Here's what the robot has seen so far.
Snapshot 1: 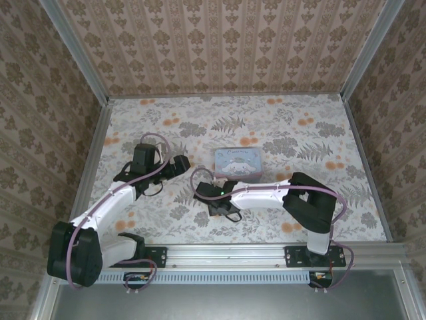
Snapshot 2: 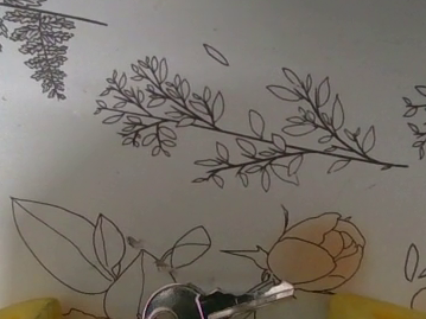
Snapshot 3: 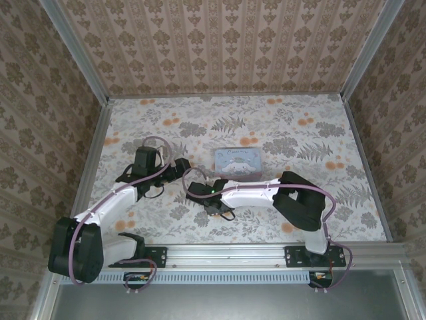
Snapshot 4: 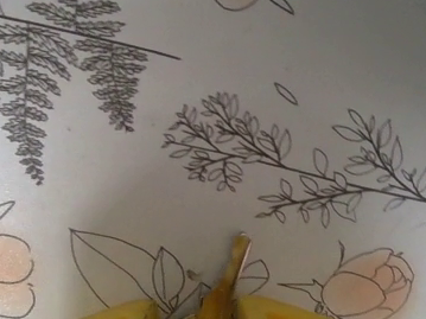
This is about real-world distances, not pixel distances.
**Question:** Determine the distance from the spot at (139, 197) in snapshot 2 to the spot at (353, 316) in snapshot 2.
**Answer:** About 4.4cm.

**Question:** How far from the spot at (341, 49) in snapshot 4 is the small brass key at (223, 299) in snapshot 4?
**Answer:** About 5.4cm.

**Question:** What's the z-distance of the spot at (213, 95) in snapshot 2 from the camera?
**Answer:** About 8.7cm.

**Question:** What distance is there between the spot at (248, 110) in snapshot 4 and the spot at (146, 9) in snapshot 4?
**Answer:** About 2.6cm.

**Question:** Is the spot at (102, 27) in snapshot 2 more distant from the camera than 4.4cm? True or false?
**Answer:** True.

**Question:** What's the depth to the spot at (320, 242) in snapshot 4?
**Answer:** About 9.4cm.

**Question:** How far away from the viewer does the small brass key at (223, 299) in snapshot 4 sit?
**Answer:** About 9.3cm.

